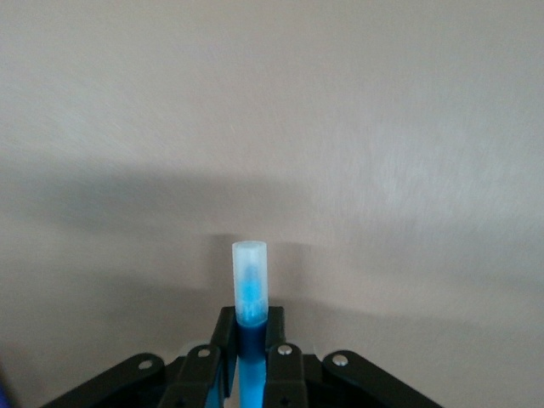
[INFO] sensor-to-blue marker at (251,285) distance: 0.141 meters.
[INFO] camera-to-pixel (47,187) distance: 0.182 meters.
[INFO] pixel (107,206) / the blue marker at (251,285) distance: 0.099 meters.
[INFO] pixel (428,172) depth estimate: 0.179 meters.
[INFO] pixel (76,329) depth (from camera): 0.187 meters.
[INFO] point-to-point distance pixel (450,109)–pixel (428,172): 0.036 meters.
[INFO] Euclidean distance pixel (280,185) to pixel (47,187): 0.130 meters.
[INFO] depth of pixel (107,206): 0.182 meters.
